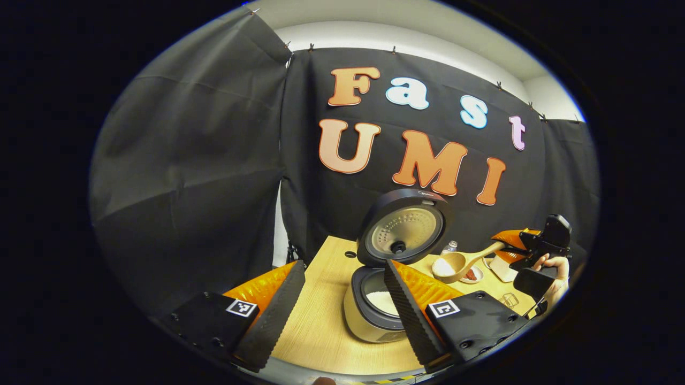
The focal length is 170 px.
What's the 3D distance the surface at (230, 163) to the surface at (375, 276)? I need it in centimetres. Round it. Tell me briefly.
Estimated: 70 centimeters.

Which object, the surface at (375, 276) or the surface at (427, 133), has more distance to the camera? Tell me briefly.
The surface at (427, 133) sits farther back.

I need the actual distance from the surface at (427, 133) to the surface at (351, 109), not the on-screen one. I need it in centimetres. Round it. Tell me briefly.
I'd say 42 centimeters.

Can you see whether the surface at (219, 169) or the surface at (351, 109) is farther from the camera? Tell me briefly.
The surface at (351, 109) is further away.

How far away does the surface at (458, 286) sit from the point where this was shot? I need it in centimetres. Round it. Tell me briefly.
It's roughly 52 centimeters from the lens.

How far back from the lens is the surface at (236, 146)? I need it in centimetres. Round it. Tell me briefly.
Roughly 60 centimeters from the viewpoint.

